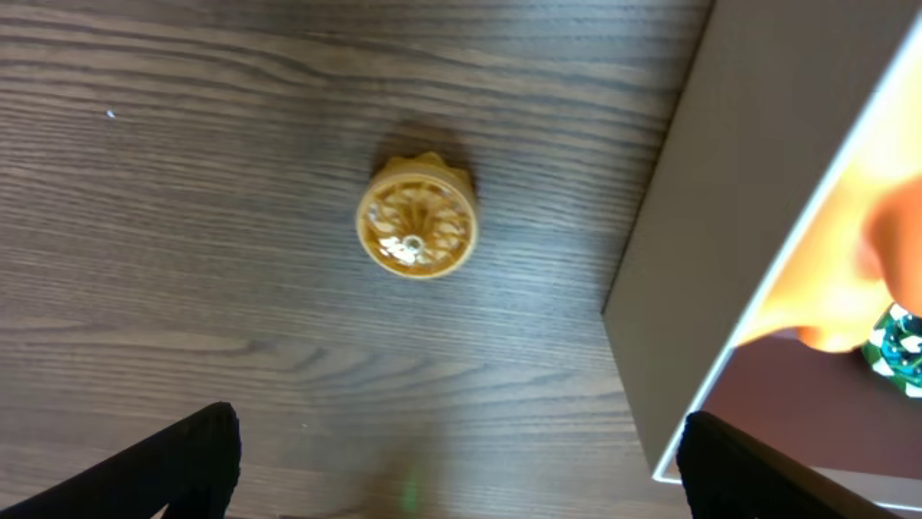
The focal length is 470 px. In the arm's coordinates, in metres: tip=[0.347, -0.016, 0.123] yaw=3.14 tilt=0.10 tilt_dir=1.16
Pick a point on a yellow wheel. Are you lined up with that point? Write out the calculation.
Yellow wheel: pixel (418, 208)
Going straight down, the gripper lands at: (472, 202)
Gap right in the picture ≈ -0.022 m
Gap up in the picture ≈ -0.003 m
Picture right, in the arm's axes = (cos(yaw), sin(yaw)) = (cos(3.14), sin(3.14)) = (-1.000, 0.002)
Picture up, in the arm's axes = (-sin(yaw), cos(yaw)) = (-0.002, -1.000)
Move = gap right · picture right + gap up · picture up = -0.022 · (-1.000, 0.002) + (-0.003) · (-0.002, -1.000) = (0.022, 0.003) m
Target = tip + move = (0.347, -0.016) + (0.022, 0.003) = (0.369, -0.013) m
Distance to move = √(0.022² + 0.003²) = 0.022 m
Lined up (within 0.02 m)? 0.022 ≥ 0.02, so no
